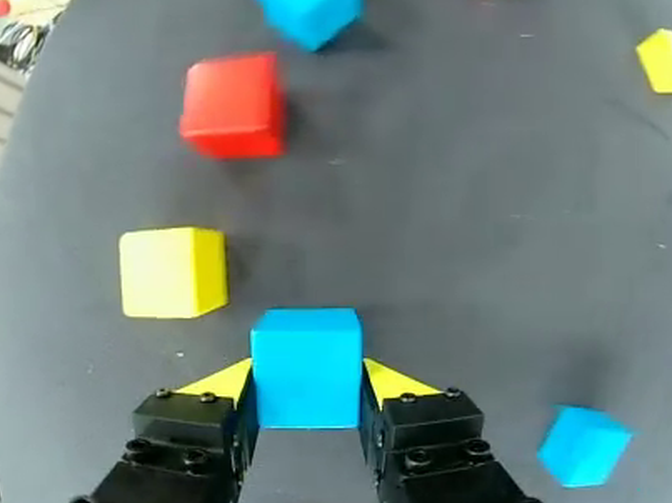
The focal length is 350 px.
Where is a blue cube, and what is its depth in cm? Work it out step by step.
Pixel: (304, 348)
Edge pixels: (252, 368), (361, 368)
Apparent size = 361 − 252 = 109 px
Real size ≈ 2.9 cm
Distance = focal length × real size ÷ apparent size = 350 × 2.9 ÷ 109 = 9.3 cm
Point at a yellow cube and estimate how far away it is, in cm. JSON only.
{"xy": [170, 265], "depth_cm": 10.8}
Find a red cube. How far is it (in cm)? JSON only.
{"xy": [234, 99], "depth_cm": 11.0}
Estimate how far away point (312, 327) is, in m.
0.10
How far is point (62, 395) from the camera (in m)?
0.14
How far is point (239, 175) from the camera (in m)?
0.14
